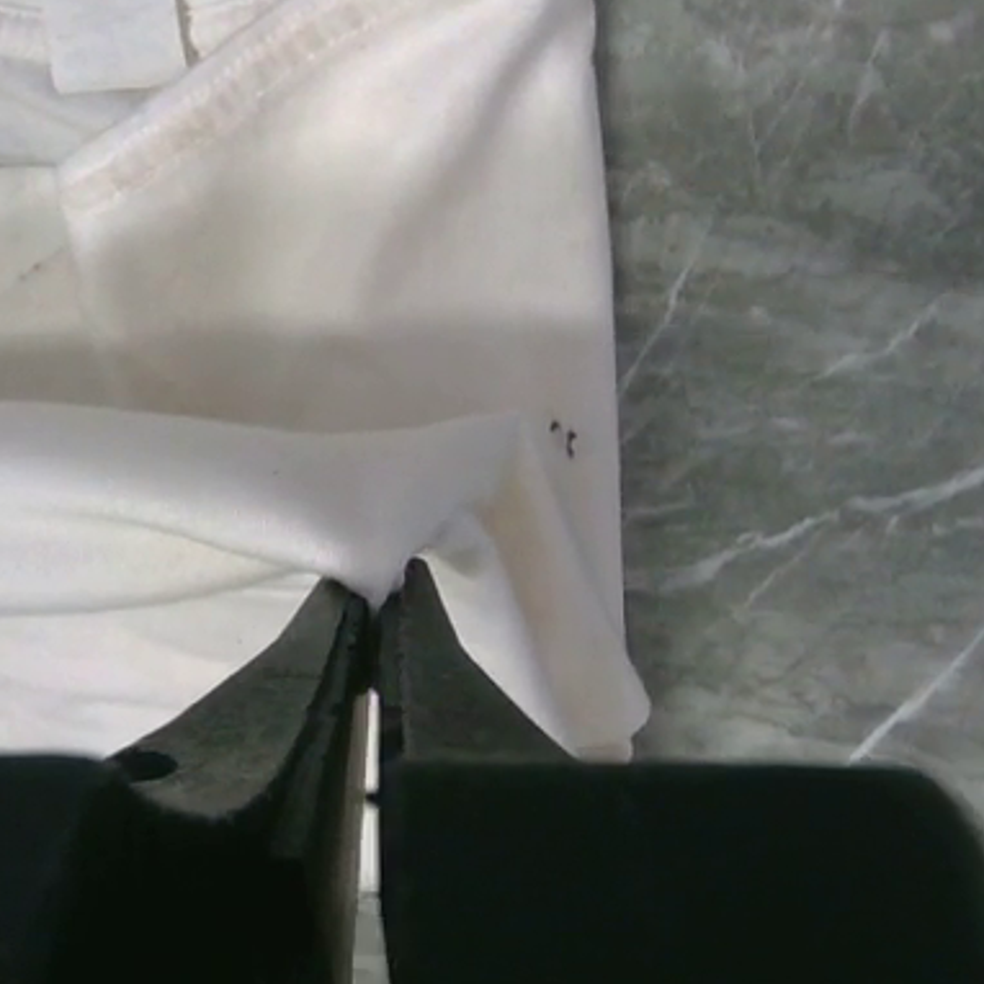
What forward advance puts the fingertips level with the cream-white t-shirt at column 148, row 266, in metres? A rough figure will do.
0.10 m
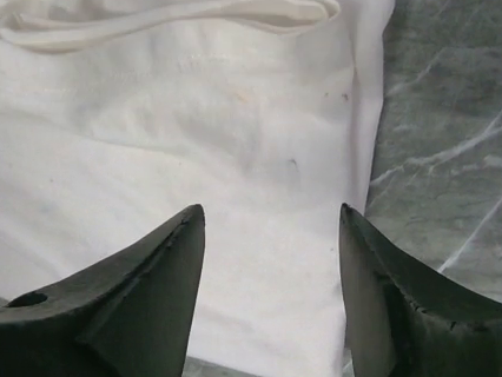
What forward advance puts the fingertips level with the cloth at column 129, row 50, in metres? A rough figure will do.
0.06 m
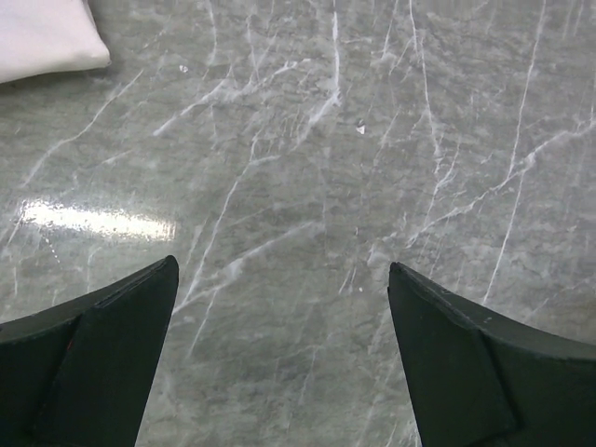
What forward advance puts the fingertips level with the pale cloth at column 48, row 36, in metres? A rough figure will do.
0.18 m
